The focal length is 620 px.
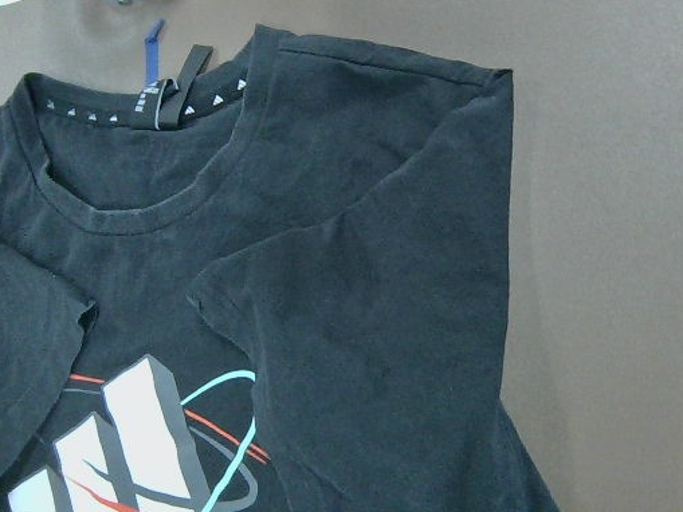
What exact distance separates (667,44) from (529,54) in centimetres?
6.4

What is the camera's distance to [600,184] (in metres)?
0.29

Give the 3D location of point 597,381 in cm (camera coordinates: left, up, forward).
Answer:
(-11.7, -5.7, 27.9)

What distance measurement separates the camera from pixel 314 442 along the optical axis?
0.979ft

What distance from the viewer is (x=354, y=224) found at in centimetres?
33.3

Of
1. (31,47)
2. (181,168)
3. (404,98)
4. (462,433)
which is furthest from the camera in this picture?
(31,47)

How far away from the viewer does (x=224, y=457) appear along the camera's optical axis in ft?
1.11

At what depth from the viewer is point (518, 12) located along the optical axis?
1.074 feet

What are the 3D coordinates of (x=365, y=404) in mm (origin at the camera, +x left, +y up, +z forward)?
(-12, -72, 300)

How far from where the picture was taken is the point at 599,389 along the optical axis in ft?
0.91

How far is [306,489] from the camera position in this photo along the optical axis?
0.30 m

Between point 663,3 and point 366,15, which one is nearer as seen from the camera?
point 663,3

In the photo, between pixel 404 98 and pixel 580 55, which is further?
pixel 404 98

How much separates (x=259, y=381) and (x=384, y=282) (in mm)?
83

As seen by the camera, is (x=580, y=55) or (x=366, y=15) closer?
(x=580, y=55)

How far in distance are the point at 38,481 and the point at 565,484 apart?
0.31 m

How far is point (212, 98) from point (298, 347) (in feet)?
0.57

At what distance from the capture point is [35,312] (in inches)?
16.10

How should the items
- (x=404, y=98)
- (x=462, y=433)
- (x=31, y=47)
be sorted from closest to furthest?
1. (x=462, y=433)
2. (x=404, y=98)
3. (x=31, y=47)

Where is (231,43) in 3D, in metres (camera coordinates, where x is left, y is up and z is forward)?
(0.069, 0.133, 0.394)

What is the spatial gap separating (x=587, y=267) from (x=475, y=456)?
102 millimetres

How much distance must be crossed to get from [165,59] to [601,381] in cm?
32.5

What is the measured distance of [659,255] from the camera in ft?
0.92
